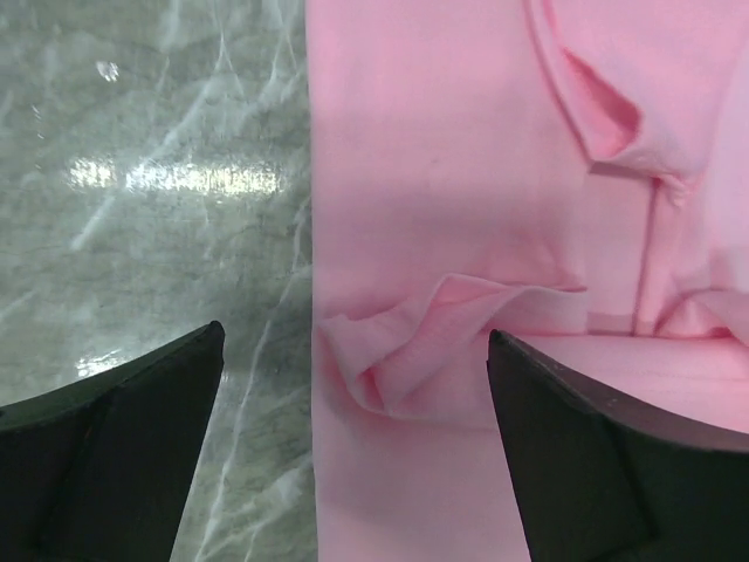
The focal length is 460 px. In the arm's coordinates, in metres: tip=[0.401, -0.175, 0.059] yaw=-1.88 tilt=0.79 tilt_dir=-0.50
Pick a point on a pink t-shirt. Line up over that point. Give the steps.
Pink t-shirt: at (531, 163)
Spot straight below the gripper: (345, 324)
Offset right in the picture ~ 0.081 m
Offset up in the picture ~ 0.065 m
Picture right, in the arm's axes = (cos(yaw), sin(yaw)) = (cos(-1.88), sin(-1.88)) = (-0.304, -0.953)
Picture up, in the arm's axes = (-sin(yaw), cos(yaw)) = (0.953, -0.304)
Move = offset right * picture right + offset up * picture up = 0.081 * (-0.304, -0.953) + 0.065 * (0.953, -0.304) = (0.037, -0.097) m
Target = tip + move = (0.401, -0.175) + (0.037, -0.097) = (0.438, -0.272) m
Distance to move = sqrt(0.037**2 + (-0.097)**2) = 0.104 m
Lined up to begin with (within 0.02 m)? 0.104 >= 0.02, so no
